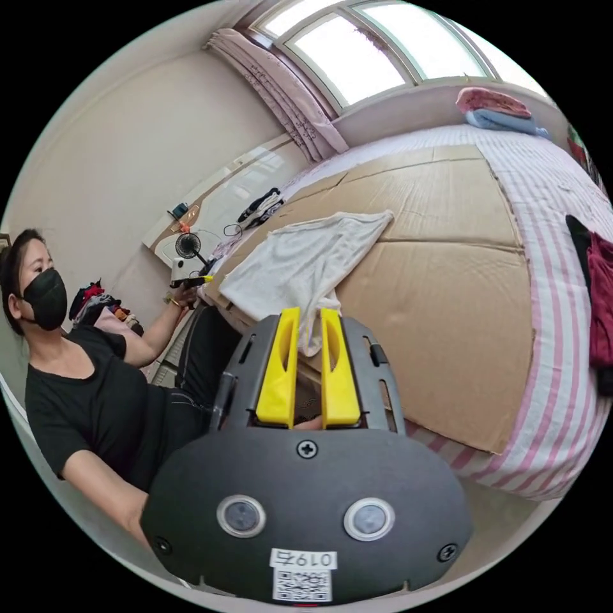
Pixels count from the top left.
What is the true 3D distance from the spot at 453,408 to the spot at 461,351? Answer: 7.9 cm
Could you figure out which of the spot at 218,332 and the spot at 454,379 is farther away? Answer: The spot at 218,332
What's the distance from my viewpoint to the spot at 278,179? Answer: 207.7 cm
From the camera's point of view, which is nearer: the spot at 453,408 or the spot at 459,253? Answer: The spot at 453,408
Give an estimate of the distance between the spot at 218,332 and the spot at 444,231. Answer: 100.4 cm
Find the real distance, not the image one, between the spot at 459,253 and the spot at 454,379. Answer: 23.8 cm
